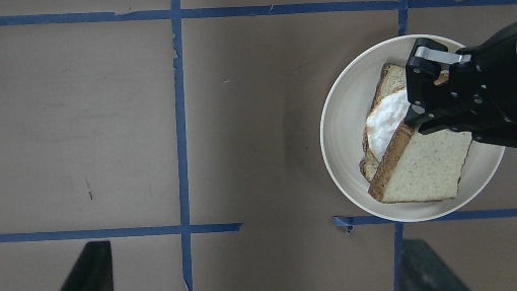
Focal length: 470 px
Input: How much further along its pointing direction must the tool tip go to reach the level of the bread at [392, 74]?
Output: Roughly 33.3 cm.
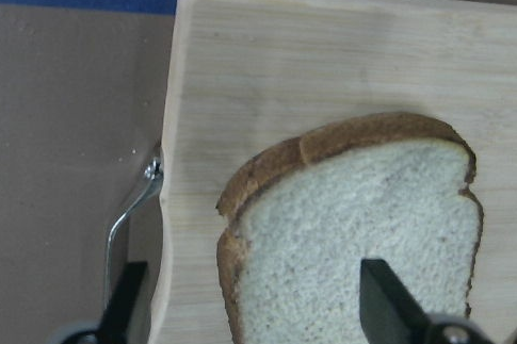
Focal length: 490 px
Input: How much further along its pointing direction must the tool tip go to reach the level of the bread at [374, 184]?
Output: Roughly 1.8 cm.
